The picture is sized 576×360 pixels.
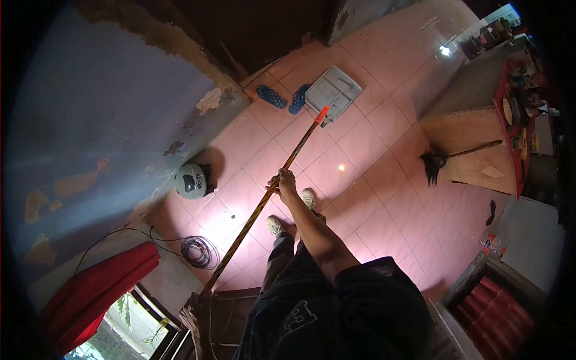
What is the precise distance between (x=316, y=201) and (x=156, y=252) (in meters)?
1.26

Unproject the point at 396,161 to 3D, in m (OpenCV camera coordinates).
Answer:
(0.824, -0.156, 1.214)

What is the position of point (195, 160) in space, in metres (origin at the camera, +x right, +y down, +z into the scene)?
(-0.680, -0.154, 1.246)

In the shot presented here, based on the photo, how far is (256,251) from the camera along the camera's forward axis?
1.35 metres

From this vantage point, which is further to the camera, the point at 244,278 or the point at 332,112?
the point at 244,278

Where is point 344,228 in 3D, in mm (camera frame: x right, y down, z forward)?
(414, 338, 1265)

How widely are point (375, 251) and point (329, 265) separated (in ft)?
3.76

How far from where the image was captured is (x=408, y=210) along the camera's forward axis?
1.25 m

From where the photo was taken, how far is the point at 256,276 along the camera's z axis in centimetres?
133.8

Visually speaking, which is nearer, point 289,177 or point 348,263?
point 348,263

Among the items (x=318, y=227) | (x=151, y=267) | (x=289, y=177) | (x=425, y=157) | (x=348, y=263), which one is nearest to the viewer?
(x=348, y=263)

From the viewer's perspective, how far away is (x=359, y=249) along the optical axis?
4.173 feet

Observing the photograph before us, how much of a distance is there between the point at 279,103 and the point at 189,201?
98.7 centimetres

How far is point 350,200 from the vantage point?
126.9 centimetres

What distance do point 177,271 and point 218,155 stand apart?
1.04m

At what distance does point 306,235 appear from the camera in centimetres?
46.7

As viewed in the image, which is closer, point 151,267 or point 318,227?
point 318,227

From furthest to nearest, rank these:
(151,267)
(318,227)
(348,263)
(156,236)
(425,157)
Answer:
(156,236) > (425,157) > (151,267) > (318,227) > (348,263)

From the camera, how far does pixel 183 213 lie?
131.4cm

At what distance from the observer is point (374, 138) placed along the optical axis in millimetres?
1186

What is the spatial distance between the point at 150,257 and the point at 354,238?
5.090 ft

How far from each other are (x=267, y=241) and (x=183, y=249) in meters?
0.75

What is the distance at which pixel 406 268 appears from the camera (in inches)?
52.14
